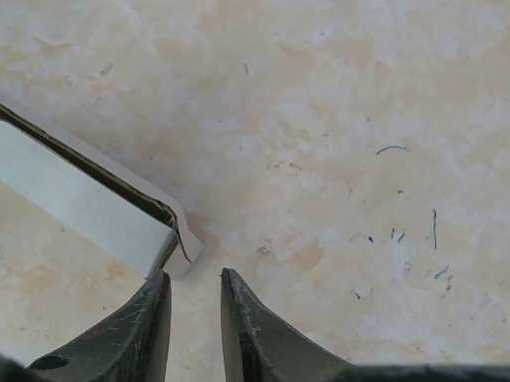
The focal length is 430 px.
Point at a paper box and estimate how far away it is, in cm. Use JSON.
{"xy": [64, 176], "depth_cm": 18.0}
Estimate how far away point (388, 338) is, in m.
0.24
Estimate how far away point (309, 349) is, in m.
0.08
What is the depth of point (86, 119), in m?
0.27
